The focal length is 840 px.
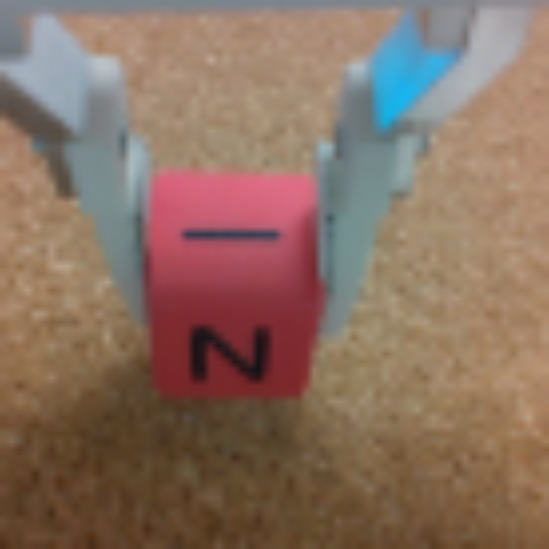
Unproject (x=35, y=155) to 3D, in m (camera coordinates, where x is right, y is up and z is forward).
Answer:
(-0.073, 0.037, 0.257)

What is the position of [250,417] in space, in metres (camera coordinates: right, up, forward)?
(-0.006, -0.035, 0.203)

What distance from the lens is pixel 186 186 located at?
7.34 inches

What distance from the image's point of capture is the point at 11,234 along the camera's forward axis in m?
0.23

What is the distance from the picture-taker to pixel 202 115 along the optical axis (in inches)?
11.42

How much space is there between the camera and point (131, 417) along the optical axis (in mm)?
196

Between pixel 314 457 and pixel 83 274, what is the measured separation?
80 mm

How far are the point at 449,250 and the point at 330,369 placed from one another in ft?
0.23

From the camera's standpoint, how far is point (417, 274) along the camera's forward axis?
0.829 feet

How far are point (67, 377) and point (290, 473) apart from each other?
0.190 feet

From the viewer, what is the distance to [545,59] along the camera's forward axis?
373 mm

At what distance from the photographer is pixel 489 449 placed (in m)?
0.21

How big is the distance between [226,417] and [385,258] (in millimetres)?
80

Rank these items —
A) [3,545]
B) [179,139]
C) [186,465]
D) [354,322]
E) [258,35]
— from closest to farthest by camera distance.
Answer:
[3,545] → [186,465] → [354,322] → [179,139] → [258,35]

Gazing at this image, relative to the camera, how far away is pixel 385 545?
186 millimetres

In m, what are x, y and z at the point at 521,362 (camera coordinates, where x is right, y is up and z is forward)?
(0.069, -0.024, 0.235)

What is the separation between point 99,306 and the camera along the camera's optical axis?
21.9 cm

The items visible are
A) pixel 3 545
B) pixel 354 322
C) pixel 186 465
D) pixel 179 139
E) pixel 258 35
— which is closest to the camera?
pixel 3 545

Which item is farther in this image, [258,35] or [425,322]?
[258,35]

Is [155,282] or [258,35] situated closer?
[155,282]

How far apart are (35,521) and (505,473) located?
0.364 feet

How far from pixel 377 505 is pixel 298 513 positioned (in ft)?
0.06

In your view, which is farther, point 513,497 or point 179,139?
point 179,139
